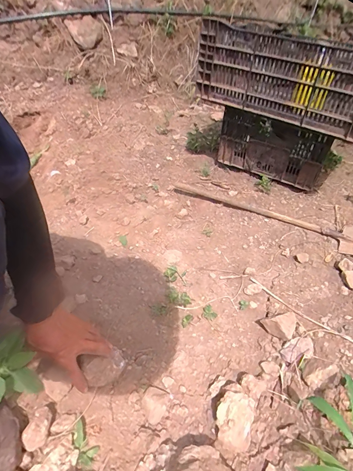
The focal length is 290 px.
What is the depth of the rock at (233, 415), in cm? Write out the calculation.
Endpoints: (239, 385), (228, 450)
Physical size: about 11.2 cm
Size in pixels = sqrt((239 - 228)^2 + (450 - 385)^2) = 66 px
Distance from the camera = focal length * physical size / size in pixels = 290 * 11.2 / 66 = 49.2 cm
